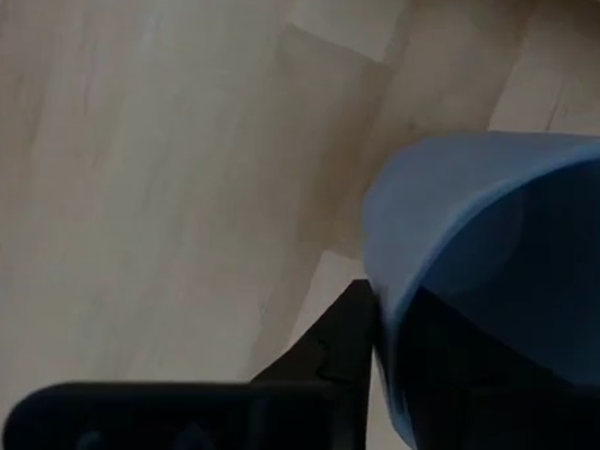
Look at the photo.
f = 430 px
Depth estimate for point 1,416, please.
7.5 in

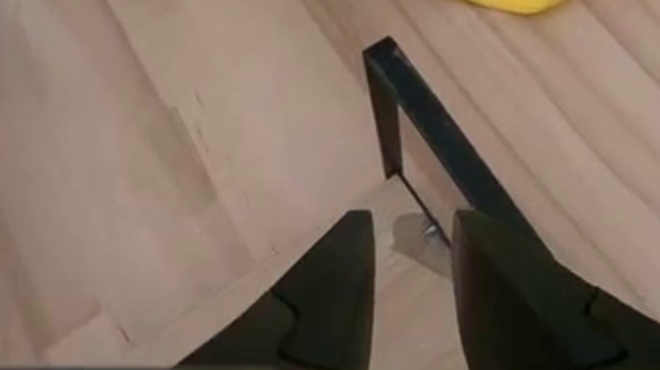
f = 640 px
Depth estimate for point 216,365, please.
2.3 in

